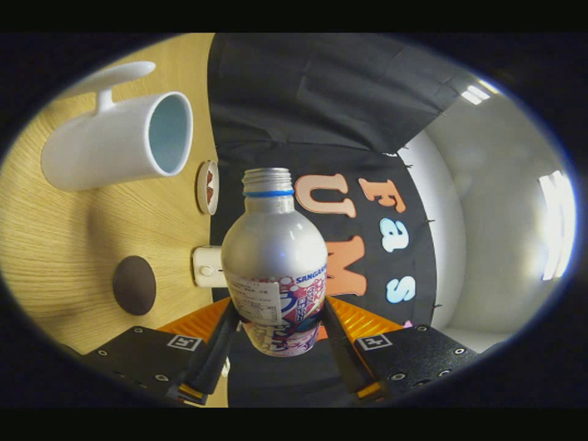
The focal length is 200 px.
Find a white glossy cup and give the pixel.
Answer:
(119,143)

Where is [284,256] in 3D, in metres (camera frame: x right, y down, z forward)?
(-0.005, 0.021, 0.098)

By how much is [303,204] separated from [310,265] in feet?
2.909

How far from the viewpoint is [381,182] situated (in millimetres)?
1108

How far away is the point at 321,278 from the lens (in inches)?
4.49

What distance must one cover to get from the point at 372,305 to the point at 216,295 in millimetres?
733

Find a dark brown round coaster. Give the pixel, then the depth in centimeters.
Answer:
(134,285), 17.2 centimeters

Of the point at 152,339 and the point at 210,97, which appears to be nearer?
the point at 152,339

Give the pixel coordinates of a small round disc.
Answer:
(207,187)

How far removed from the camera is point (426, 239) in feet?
3.414

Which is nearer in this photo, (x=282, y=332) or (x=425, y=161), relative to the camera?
(x=282, y=332)

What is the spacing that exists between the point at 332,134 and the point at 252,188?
1.086 meters

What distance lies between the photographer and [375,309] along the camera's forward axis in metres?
0.852

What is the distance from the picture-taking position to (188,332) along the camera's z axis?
8.1cm

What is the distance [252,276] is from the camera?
98 millimetres

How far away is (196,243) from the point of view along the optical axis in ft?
1.726

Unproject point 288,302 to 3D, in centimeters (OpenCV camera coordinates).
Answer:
(-0.2, 5.2, 10.3)

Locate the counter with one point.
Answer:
(61,245)

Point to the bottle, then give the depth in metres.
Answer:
(275, 257), 0.097 metres

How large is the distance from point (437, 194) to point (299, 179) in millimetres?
1473

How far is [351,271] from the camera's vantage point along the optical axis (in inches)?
35.43

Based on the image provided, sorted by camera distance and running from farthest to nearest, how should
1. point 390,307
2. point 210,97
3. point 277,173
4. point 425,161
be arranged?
point 425,161
point 390,307
point 210,97
point 277,173
